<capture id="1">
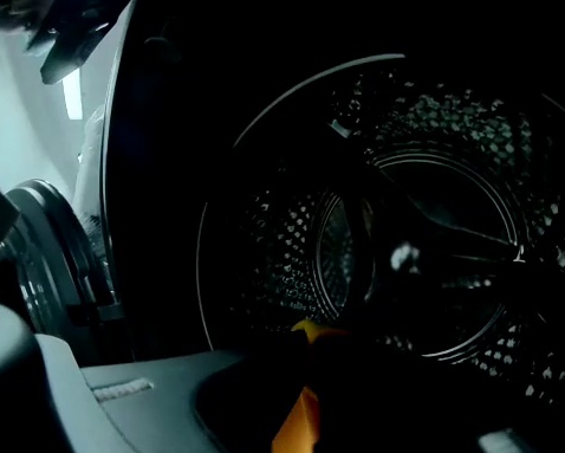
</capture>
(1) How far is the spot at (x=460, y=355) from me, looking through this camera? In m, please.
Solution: Roughly 0.211 m from the viewpoint.
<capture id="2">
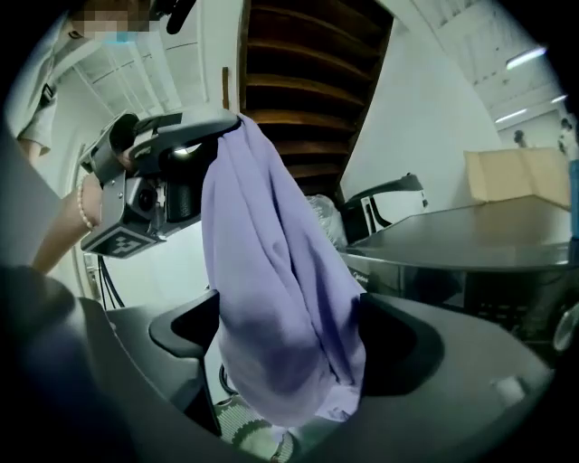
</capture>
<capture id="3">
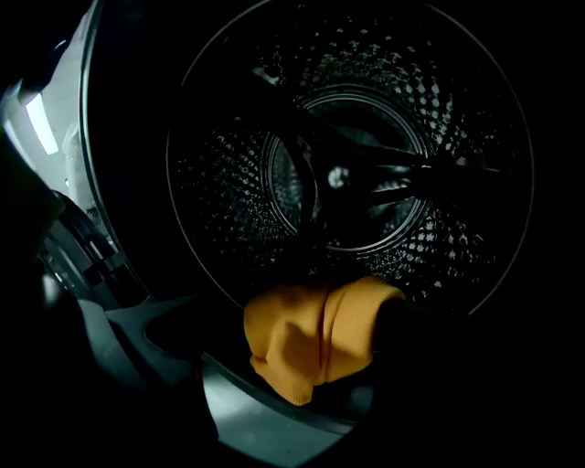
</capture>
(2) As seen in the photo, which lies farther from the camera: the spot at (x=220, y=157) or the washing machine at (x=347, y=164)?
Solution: The washing machine at (x=347, y=164) is deeper.
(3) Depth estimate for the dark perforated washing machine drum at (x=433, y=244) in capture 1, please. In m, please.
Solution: It's 0.295 m away.
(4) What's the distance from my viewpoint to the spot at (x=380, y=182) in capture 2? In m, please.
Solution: That's 1.188 m.
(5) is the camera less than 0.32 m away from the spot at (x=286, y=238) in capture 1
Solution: no
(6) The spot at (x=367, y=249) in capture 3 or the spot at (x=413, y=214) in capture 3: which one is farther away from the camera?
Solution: It would be the spot at (x=367, y=249) in capture 3.
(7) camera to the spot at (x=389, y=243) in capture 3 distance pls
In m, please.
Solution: I'd say 0.382 m.
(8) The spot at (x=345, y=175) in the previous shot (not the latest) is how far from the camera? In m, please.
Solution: Depth: 1.593 m.
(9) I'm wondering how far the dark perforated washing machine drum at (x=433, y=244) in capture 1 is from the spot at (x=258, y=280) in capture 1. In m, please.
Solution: It comes to 0.393 m.
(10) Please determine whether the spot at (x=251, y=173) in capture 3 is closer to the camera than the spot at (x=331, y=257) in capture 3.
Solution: yes
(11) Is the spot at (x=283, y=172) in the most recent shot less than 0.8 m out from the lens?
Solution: yes
